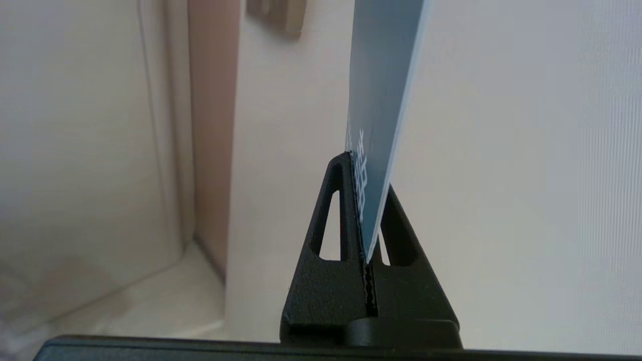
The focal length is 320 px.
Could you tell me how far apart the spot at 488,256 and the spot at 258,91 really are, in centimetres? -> 31.4
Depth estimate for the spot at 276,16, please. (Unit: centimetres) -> 31.6
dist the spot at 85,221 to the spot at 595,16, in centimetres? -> 92.0
